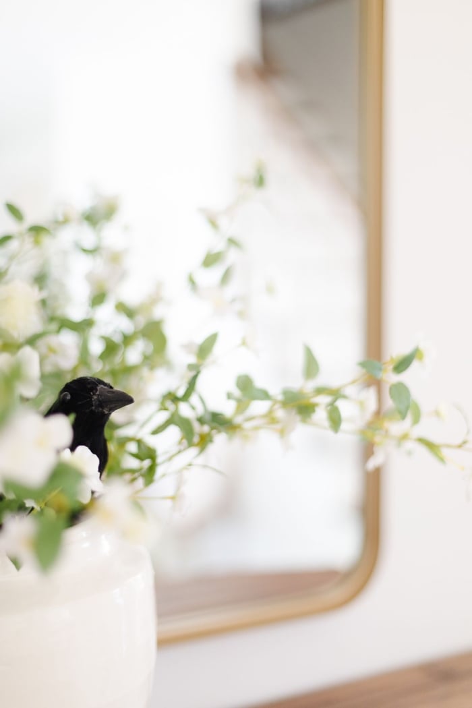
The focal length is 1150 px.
The depth of the green leaf located at (48, 539) is 0.717 m.
Straight-line distance, the white flower located at (123, 512) to the green leaf located at (48, 539): 0.076 m.
The surface at (73, 567) is more remote from the camera than the surface at (118, 508) by 0.249 m.
Measured in 3D, the distance from the surface at (133, 569) to the surface at (73, 567) is 0.073 m.
The 3D distance between the surface at (118, 508) and the surface at (10, 309) comes to 0.288 m.
The depth of the white flower located at (123, 512) is 0.780 m.
The surface at (133, 569) has a depth from the camera of 1.081 m.
